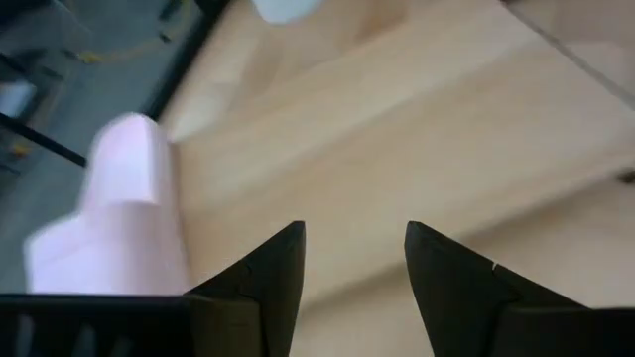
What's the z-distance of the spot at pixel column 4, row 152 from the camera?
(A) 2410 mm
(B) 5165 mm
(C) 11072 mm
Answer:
A
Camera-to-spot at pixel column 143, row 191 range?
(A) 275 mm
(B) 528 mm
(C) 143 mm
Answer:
A
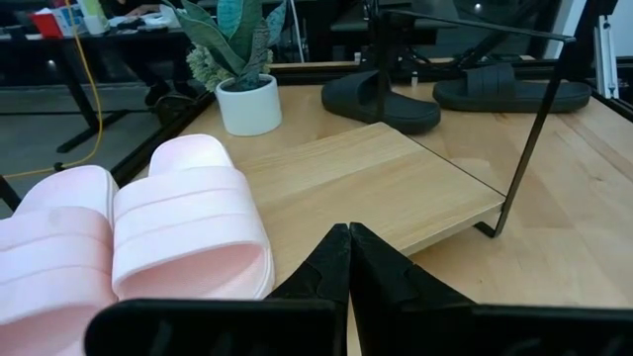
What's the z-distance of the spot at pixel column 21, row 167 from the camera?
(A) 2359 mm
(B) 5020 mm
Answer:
A
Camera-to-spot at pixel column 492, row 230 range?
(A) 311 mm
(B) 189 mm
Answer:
A
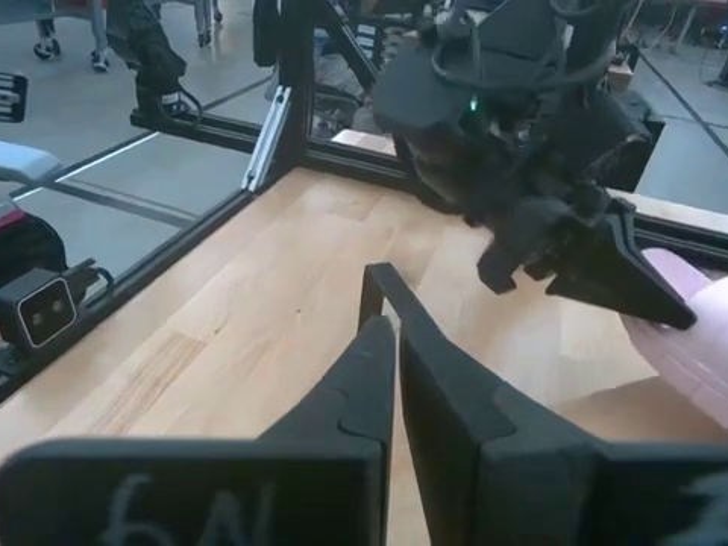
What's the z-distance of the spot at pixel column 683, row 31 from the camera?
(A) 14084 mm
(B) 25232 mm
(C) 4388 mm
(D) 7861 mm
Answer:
C
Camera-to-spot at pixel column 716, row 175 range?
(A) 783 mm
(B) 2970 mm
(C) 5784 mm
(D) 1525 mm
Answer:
B
